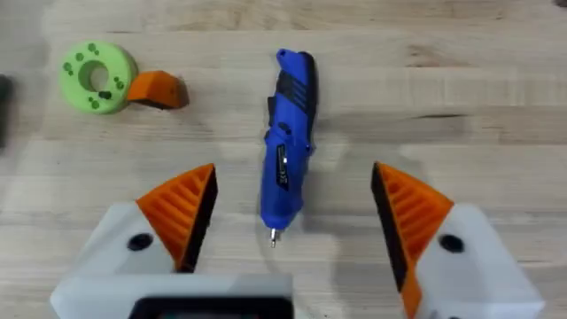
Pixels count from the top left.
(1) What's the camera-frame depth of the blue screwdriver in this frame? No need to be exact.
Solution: 0.35 meters
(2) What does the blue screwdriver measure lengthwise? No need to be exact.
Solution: 0.20 meters
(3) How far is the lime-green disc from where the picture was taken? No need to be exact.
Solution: 0.40 meters
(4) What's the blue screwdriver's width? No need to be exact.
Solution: 0.05 meters
